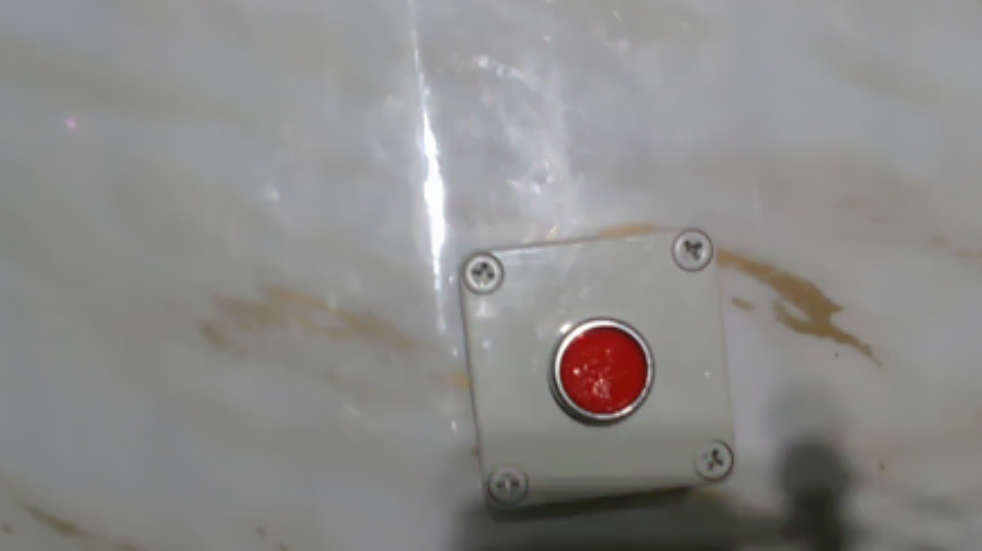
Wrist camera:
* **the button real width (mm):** 28
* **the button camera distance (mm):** 293
